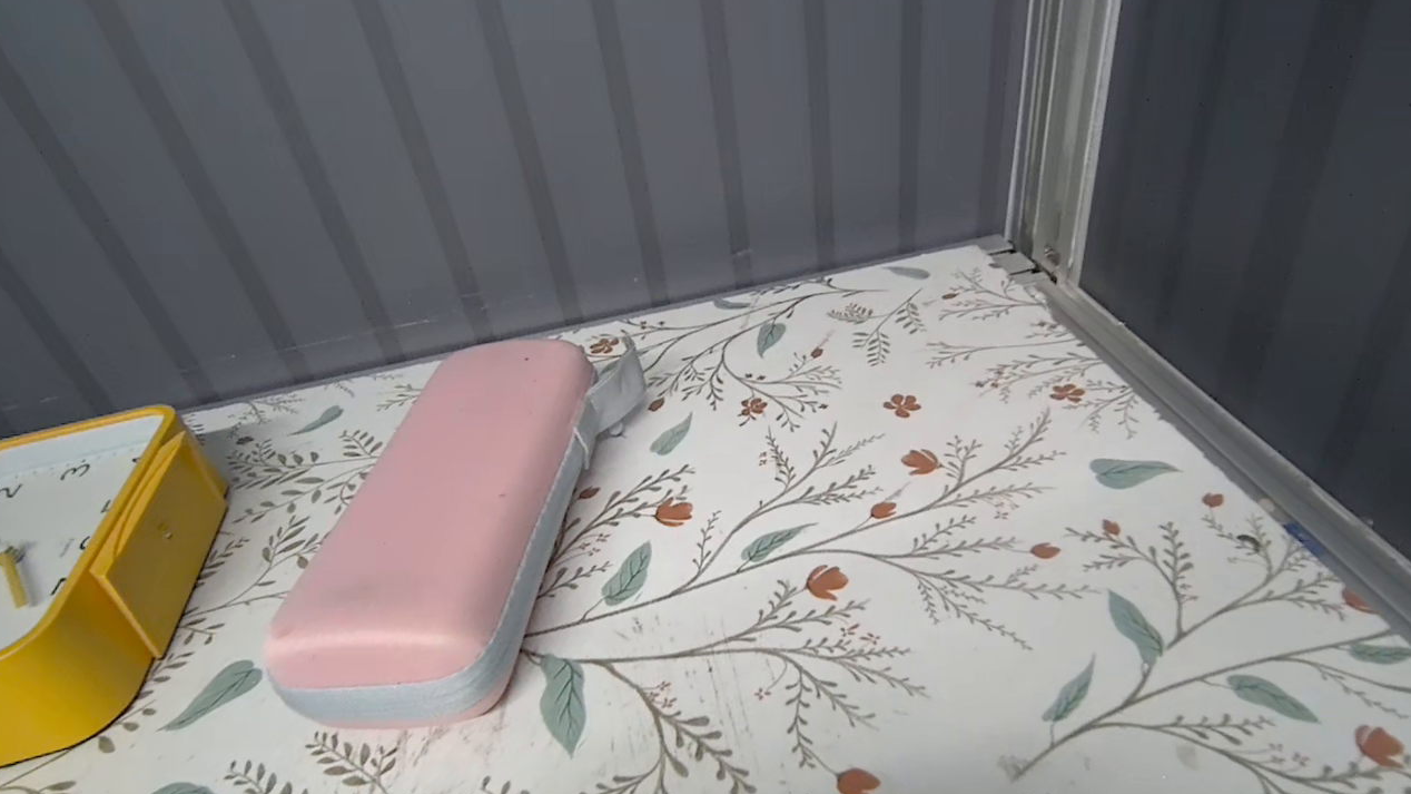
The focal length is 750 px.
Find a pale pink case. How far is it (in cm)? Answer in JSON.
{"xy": [398, 621], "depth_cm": 22.8}
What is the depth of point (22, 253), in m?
0.386
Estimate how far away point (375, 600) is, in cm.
23.4
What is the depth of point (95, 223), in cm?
38.5
